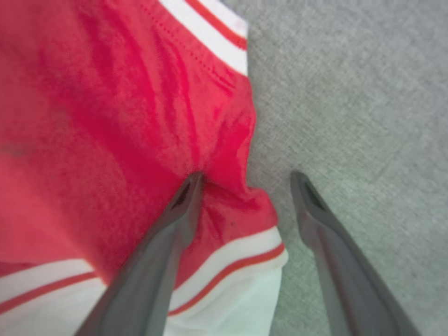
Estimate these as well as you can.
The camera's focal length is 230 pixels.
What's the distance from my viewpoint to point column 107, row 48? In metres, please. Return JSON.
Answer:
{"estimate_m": 0.089}
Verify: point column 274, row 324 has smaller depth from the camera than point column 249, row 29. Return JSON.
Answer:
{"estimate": false}
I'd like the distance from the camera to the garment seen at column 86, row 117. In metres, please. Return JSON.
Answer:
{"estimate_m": 0.093}
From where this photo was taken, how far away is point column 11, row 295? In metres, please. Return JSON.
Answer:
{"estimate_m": 0.105}
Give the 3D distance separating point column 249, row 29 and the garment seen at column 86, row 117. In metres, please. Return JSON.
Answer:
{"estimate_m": 0.071}
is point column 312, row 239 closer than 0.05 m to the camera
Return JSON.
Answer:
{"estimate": false}
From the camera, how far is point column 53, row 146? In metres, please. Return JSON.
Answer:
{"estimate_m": 0.094}
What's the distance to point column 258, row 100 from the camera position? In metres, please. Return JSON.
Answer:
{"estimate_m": 0.088}
